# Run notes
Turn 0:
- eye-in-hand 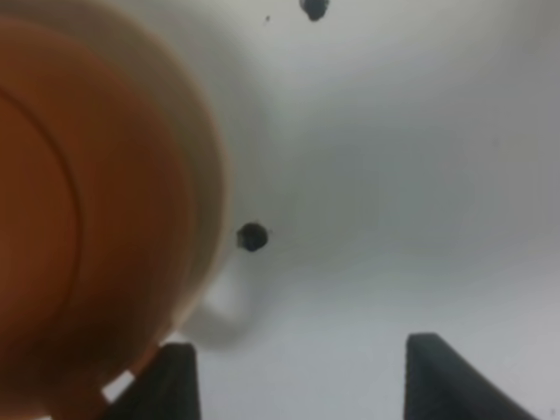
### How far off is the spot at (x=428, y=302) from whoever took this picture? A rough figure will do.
0.18 m

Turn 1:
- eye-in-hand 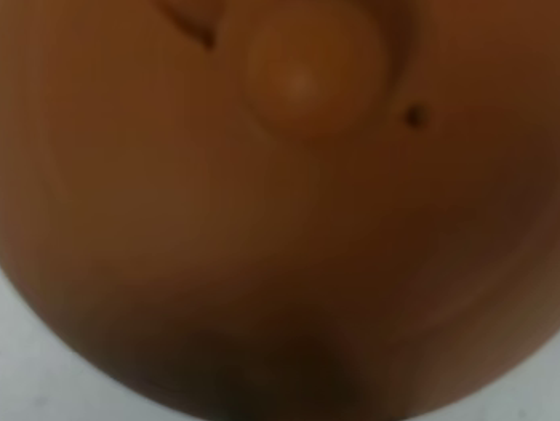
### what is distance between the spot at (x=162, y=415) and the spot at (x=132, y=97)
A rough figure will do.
0.07 m

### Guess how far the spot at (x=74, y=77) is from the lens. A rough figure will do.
0.15 m

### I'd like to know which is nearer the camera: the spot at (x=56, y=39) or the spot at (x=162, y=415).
the spot at (x=56, y=39)

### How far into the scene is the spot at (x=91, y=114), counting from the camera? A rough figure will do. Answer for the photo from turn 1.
0.15 m

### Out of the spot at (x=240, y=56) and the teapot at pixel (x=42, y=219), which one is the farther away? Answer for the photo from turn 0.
the spot at (x=240, y=56)

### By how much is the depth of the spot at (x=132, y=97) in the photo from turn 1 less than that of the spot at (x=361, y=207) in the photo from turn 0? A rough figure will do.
0.03 m

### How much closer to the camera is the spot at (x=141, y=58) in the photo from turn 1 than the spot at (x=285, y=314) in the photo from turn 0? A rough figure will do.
0.03 m

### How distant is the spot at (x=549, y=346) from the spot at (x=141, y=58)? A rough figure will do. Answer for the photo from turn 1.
0.10 m

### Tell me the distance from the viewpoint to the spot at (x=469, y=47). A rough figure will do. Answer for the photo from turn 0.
0.17 m

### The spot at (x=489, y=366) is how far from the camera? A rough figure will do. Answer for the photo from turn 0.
0.19 m

